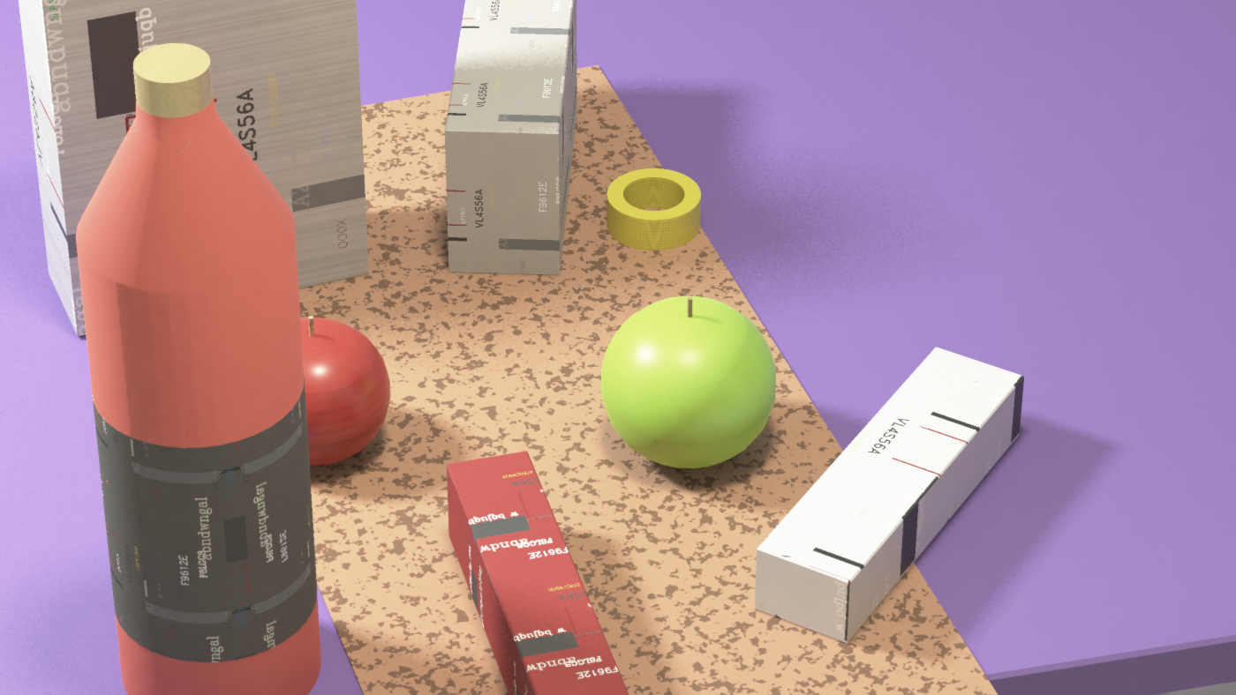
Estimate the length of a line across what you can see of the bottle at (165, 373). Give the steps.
Real size: about 8.7 cm
Endpoints: (91, 378), (303, 365)
Size in the image = sqrt((303 - 91)^2 + (378 - 365)^2) = 212 px
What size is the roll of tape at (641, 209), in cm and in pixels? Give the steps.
Real size: about 4.8 cm
Endpoints: (607, 209), (700, 209)
Size in the image = 700 - 607 = 93 px
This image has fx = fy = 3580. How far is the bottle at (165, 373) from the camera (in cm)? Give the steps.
Depth = focal length * real size / size in the image = 3580 * 8.7 / 212 = 146.9 cm
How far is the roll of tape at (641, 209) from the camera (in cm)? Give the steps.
Depth = focal length * real size / size in the image = 3580 * 4.8 / 93 = 184.8 cm
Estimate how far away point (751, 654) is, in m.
1.59
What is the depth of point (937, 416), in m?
1.67
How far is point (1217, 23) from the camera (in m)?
2.03
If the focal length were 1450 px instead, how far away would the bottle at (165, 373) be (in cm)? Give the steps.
Depth = focal length * real size / size in the image = 1450 * 8.7 / 212 = 59.5 cm
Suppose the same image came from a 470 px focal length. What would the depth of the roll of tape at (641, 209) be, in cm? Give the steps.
Depth = focal length * real size / size in the image = 470 * 4.8 / 93 = 24.3 cm
